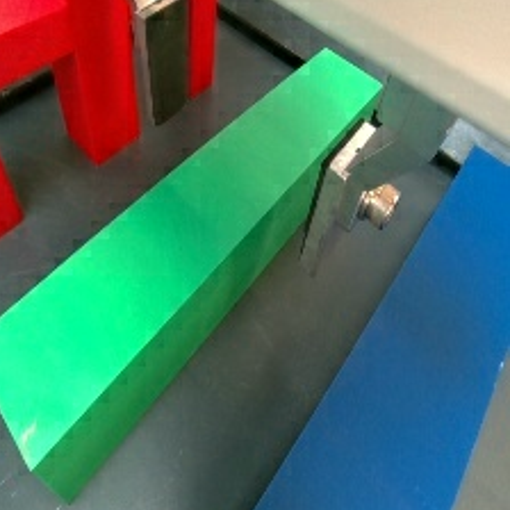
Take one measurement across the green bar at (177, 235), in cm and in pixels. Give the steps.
True size ≈ 19.7 cm
Edges: (11, 434), (332, 52)
Size in the image = √((332 - 11)² + (434 - 52)²) = 499 px
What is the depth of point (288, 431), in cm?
13.4
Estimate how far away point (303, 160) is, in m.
0.153
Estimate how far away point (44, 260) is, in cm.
16.4
